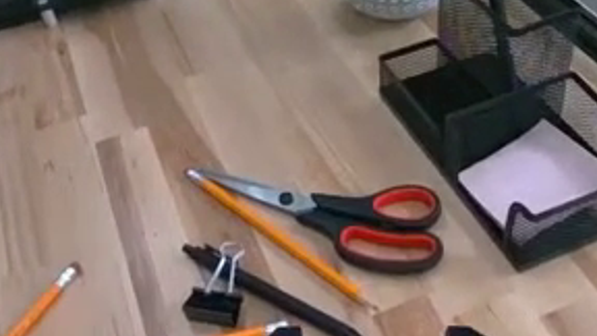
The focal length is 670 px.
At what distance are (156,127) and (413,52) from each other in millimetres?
214

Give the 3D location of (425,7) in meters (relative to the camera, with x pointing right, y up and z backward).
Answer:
(0.113, 0.141, -0.609)

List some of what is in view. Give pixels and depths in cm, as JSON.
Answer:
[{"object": "organizer", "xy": [527, 123], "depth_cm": 47.3}]

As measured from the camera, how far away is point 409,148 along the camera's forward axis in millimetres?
503

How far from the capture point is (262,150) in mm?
519

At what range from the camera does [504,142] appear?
1.554ft

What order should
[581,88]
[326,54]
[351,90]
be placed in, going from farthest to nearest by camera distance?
[326,54] > [351,90] > [581,88]

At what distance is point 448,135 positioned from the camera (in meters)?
0.454

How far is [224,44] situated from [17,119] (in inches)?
7.51

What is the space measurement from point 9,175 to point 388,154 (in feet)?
0.964

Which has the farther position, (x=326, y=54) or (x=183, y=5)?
(x=183, y=5)

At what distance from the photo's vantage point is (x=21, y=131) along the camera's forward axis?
1.868 feet

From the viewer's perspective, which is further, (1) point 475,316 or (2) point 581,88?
(2) point 581,88

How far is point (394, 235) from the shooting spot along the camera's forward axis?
435 millimetres

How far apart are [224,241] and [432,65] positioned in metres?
0.224

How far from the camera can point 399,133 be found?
1.691 ft

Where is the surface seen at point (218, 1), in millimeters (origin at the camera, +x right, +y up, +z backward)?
(-78, 163, -688)

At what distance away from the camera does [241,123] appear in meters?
0.545
